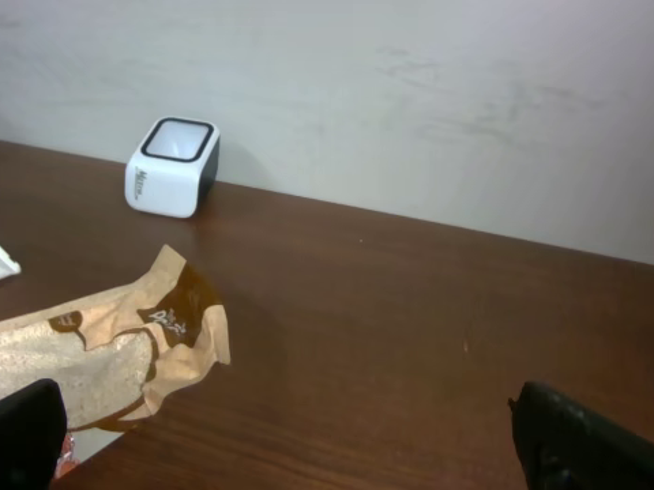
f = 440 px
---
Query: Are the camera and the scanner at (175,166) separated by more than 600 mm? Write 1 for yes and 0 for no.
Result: 0
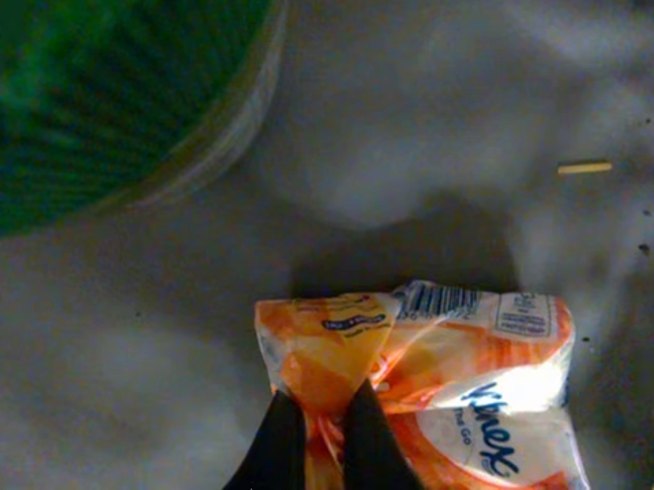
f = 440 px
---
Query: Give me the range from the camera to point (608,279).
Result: Roughly 114 mm from the viewpoint.
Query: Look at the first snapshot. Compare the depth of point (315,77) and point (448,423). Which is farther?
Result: Point (315,77) is further away.
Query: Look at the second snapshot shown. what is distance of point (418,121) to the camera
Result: Approximately 103 mm.
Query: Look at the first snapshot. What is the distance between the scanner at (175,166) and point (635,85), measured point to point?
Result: My estimate is 536 mm.
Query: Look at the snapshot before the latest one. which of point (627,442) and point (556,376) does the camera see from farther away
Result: My answer is point (556,376).
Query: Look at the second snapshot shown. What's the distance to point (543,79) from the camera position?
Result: About 104 mm from the camera.
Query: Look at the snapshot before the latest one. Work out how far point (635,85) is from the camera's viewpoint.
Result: Around 536 mm.
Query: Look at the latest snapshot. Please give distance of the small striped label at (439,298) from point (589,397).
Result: My estimate is 56 mm.
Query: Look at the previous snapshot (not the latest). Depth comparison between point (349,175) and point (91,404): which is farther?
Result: point (349,175)
